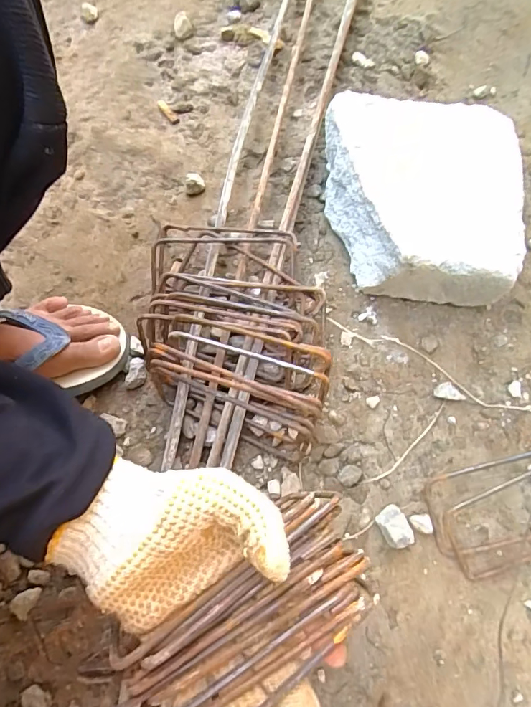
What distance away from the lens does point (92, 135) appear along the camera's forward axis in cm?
56.8

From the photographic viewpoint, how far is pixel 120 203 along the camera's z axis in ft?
1.770

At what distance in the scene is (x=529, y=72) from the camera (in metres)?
0.579

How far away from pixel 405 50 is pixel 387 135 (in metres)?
0.224

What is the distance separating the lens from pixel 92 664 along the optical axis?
14.74 inches

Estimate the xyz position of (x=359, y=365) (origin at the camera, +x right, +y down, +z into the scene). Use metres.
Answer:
(0.093, 0.012, 0.444)

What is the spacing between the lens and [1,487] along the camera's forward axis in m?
0.227

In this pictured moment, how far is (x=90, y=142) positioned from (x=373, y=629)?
2.024 feet

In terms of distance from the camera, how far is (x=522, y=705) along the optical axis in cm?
36.4

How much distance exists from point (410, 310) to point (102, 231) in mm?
360

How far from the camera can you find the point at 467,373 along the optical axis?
0.441 metres

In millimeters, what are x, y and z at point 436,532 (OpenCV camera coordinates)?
(152, 159, 395)

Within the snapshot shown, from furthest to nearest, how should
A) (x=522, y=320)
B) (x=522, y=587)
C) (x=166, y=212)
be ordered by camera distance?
(x=166, y=212)
(x=522, y=320)
(x=522, y=587)

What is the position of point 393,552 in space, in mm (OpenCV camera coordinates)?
(114, 177, 399)

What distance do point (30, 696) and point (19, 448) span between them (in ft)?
0.863

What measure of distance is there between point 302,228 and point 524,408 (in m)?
0.296

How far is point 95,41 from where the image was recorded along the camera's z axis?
0.619 meters

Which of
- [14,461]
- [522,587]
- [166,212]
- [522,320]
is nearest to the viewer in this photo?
[14,461]

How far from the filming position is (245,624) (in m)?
0.255

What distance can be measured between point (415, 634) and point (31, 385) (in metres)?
0.360

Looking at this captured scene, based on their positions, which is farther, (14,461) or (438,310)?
(438,310)

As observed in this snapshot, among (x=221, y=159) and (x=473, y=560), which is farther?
(x=221, y=159)

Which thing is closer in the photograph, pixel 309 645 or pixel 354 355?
pixel 309 645
